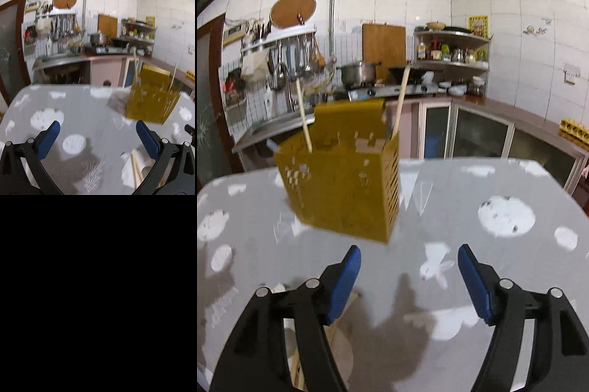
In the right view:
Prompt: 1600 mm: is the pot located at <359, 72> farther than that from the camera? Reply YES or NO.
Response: NO

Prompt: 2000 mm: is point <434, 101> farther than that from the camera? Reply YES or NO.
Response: NO

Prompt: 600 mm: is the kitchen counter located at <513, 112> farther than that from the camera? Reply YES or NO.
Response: YES

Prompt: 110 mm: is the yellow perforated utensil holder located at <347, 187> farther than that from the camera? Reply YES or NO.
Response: YES

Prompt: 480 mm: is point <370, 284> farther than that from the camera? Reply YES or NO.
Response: NO

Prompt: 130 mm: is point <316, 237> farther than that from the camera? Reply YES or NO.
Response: YES

